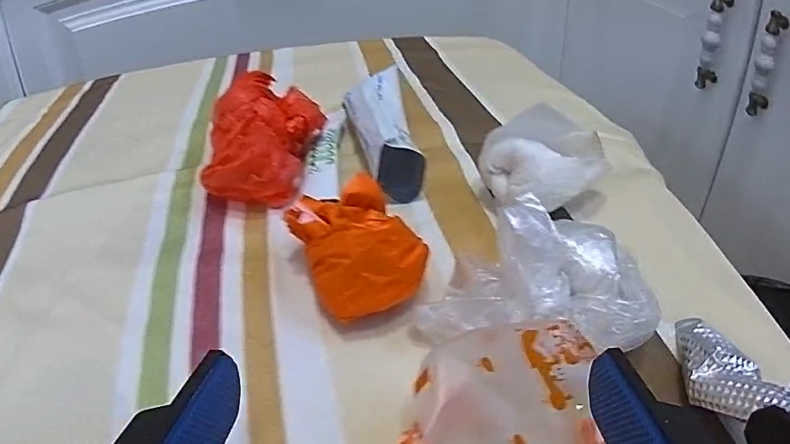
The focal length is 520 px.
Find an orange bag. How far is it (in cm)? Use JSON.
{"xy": [365, 257], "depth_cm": 16.8}
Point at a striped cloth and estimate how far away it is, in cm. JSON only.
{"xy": [18, 276], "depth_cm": 19.7}
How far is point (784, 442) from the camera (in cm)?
10.4
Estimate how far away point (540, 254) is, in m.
0.16
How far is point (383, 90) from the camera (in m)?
0.30
